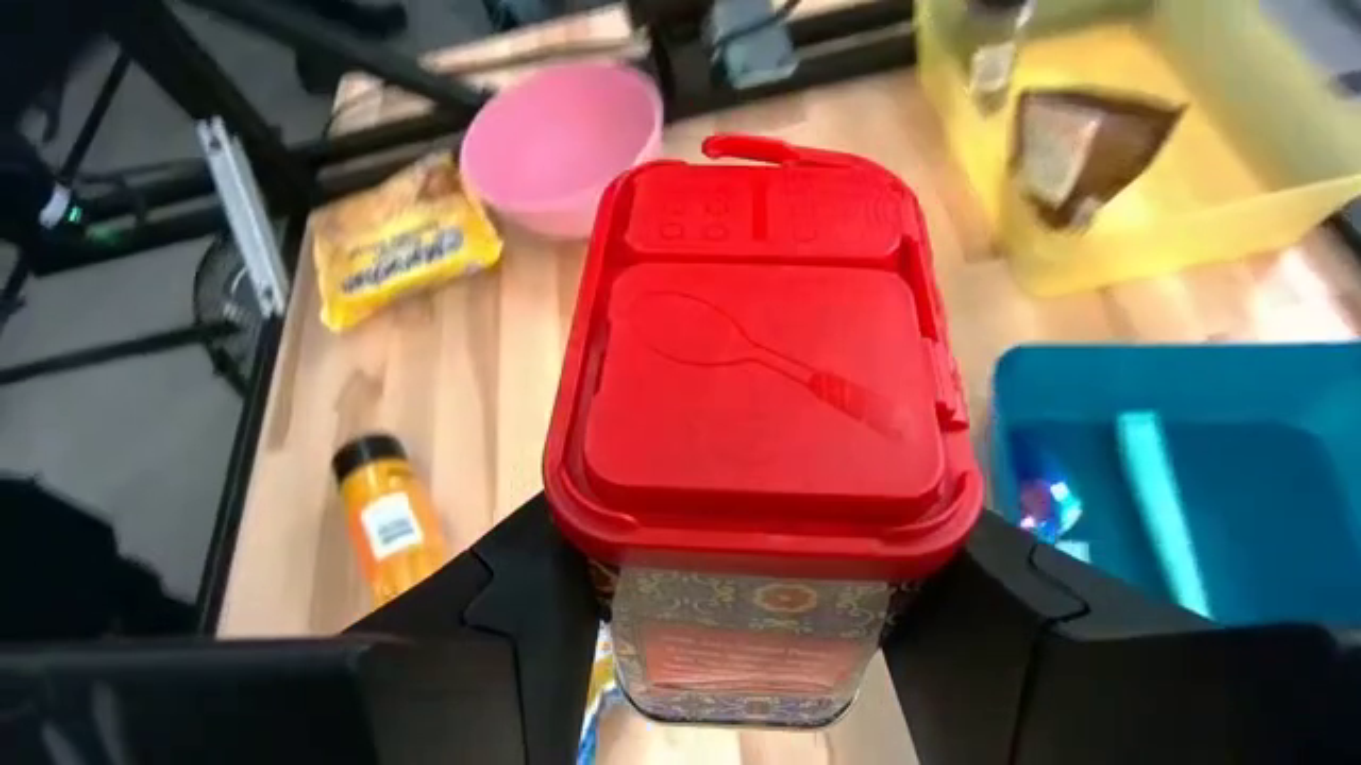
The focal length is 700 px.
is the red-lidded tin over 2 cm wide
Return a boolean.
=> true
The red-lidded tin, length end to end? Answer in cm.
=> 9.2
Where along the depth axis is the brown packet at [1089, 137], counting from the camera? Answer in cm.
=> 37.5
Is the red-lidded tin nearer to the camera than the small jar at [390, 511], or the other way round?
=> red-lidded tin
